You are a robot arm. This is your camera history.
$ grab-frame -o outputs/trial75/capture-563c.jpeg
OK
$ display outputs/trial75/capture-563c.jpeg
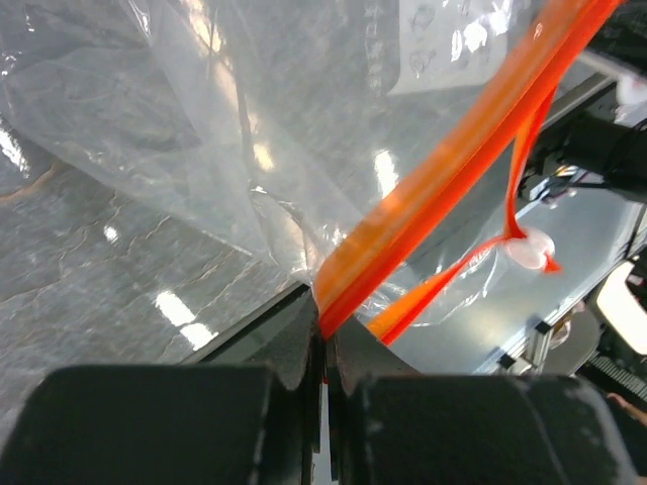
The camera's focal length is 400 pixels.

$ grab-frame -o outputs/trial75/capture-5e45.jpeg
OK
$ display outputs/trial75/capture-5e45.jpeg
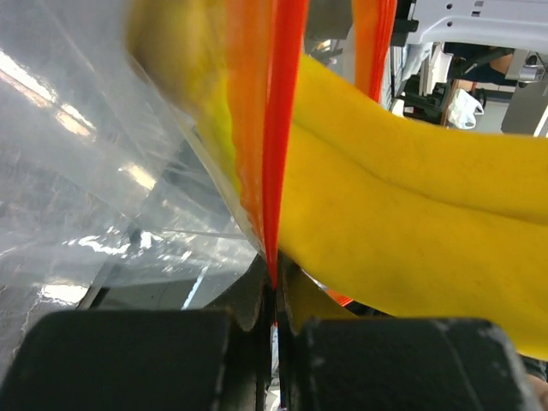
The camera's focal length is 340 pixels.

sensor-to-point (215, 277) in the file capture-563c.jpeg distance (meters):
0.307
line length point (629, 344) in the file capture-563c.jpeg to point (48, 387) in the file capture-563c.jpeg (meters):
3.332
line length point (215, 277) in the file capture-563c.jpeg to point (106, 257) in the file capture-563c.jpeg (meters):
0.080
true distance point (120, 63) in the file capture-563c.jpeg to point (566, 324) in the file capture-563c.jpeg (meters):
1.543
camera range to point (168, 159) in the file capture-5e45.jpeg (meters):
0.307
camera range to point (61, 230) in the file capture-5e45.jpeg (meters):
0.255
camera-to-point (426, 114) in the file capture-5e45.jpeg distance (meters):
3.283
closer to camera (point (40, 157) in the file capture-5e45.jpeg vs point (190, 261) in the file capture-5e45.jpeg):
point (40, 157) in the file capture-5e45.jpeg
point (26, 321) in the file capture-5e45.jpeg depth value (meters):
0.251
